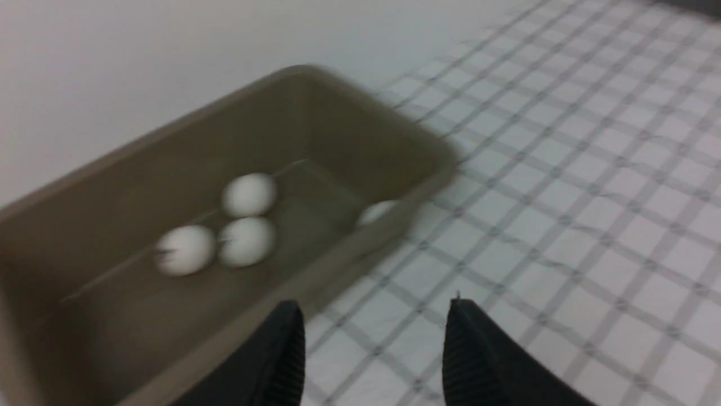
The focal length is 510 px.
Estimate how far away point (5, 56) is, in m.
0.295
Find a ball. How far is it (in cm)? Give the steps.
Pixel: (186, 246)
Edge pixels: (181, 226), (188, 274)
Size in pixels = √((188 − 181)² + (274 − 226)²) = 49 px
Actual size ≈ 4.1 cm
Depth = focal length × actual size / size in pixels = 510 × 4.1 / 49 = 42.7 cm
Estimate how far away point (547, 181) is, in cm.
47.7
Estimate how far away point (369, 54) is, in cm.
46.2
